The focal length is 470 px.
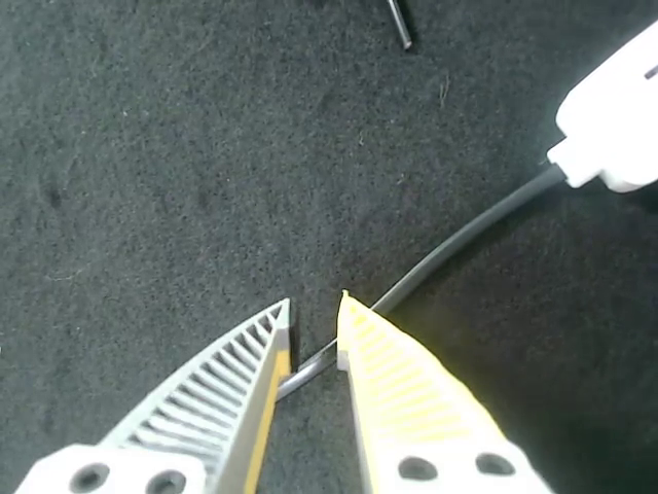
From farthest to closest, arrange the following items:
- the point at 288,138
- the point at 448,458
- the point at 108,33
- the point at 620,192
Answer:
the point at 108,33 → the point at 288,138 → the point at 620,192 → the point at 448,458

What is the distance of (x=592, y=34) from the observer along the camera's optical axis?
0.408ft

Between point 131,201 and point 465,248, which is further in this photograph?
point 131,201

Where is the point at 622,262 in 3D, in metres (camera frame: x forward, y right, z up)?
(0.119, 0.077, -0.006)

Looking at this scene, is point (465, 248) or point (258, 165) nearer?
point (465, 248)

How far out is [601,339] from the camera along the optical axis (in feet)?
0.39

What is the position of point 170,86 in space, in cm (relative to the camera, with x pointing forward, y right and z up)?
(16.3, -5.1, 5.3)

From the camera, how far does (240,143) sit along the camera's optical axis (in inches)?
6.05

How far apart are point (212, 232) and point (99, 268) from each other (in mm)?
47

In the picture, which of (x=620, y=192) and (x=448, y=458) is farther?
(x=620, y=192)

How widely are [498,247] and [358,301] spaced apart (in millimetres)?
42

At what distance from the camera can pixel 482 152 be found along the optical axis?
0.429 ft

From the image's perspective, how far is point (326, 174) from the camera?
14.4 cm

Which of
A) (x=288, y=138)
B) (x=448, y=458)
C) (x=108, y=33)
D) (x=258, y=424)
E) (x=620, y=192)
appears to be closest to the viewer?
(x=448, y=458)

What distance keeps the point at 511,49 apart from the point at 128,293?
0.14m

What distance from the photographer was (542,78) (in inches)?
5.01

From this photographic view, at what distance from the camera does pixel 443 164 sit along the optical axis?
0.439 ft

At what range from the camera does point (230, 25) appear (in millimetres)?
157

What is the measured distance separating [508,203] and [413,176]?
0.03m

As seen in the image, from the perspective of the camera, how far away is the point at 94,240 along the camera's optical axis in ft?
0.55

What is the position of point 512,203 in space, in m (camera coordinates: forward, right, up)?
(0.126, 0.052, 0.010)

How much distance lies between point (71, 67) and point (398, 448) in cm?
17.6

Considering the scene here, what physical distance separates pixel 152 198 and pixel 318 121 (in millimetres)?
64
